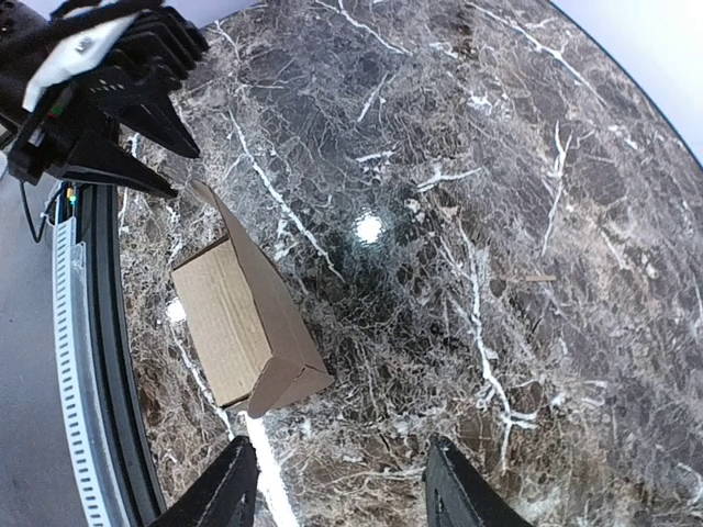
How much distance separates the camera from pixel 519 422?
10.67 inches

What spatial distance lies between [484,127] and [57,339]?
567 mm

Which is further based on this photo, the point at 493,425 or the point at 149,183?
the point at 493,425

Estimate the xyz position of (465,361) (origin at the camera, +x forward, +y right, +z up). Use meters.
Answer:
(0.297, 0.104, -0.082)

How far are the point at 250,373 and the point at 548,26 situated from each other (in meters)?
0.581

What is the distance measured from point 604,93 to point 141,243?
0.601 m

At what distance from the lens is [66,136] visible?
138mm

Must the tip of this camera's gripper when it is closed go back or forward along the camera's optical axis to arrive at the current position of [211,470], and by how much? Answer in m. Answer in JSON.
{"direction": "back", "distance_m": 0.021}

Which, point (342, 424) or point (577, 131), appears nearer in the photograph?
point (342, 424)

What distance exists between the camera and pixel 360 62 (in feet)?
1.433

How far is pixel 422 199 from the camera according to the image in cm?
35.5

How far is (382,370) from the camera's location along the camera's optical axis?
1.008ft

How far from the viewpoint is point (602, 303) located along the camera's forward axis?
288 millimetres

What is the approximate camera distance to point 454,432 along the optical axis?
0.279 m

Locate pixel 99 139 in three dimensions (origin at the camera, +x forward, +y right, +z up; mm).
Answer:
(154, -121, 62)

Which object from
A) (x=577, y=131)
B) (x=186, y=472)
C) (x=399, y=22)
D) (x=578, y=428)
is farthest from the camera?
(x=399, y=22)

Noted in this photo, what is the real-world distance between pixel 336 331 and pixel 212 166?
0.806 ft

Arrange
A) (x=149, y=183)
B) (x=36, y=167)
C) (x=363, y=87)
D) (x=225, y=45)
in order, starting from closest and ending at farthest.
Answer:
(x=36, y=167)
(x=149, y=183)
(x=363, y=87)
(x=225, y=45)

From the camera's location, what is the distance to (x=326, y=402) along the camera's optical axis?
12.03 inches

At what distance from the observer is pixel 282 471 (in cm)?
29.0

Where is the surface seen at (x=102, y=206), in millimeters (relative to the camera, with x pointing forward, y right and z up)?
(433, -321, 77)

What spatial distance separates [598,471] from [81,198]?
69.1 cm

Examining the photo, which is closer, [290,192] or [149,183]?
[149,183]

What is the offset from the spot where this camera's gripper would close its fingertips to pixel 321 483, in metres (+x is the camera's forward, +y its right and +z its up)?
(0.188, -0.017, -0.134)

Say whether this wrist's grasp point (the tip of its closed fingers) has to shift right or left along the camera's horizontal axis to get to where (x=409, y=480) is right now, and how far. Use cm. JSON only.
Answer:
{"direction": "right", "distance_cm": 5.5}

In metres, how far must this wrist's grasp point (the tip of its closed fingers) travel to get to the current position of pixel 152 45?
0.141

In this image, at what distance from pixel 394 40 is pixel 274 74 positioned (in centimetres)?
17.0
